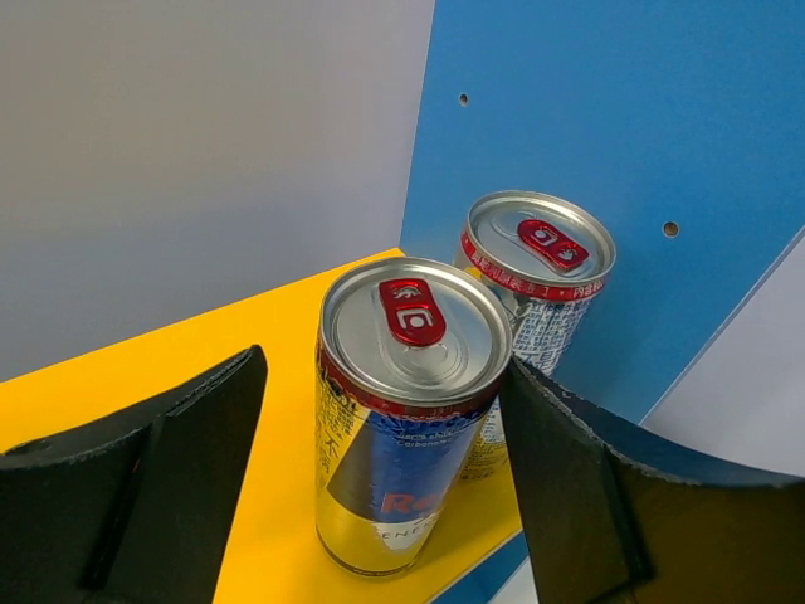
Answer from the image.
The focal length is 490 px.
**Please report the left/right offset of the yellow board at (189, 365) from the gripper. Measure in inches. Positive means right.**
-4.3

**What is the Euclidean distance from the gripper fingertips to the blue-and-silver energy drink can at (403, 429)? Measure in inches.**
1.3

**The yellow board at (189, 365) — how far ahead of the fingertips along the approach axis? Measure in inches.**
2.4

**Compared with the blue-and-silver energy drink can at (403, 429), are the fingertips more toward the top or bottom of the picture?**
top

